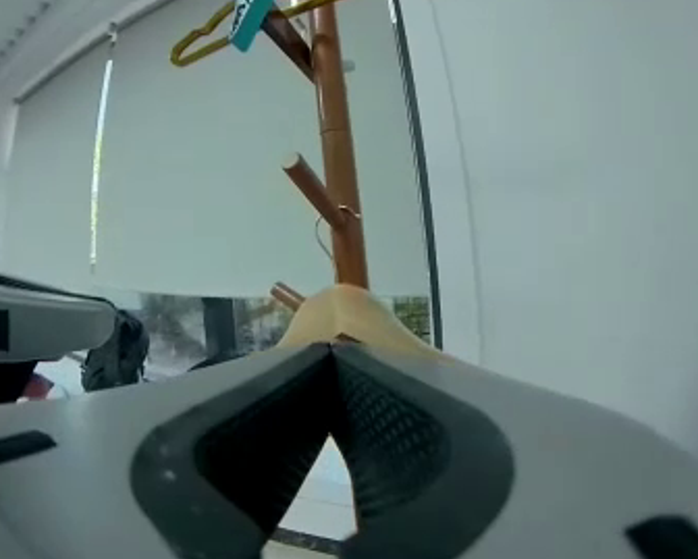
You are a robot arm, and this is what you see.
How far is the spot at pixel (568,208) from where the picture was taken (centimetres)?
roughly 69.1 centimetres

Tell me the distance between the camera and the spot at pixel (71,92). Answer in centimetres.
roughly 147.3 centimetres

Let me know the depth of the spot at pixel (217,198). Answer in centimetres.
roughly 120.8 centimetres

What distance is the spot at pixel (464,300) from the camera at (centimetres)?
roughly 79.0 centimetres

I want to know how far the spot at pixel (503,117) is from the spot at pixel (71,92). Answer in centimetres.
roughly 264.3 centimetres

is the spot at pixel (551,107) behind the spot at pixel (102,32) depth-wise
no

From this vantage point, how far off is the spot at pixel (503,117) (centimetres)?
roughly 69.5 centimetres

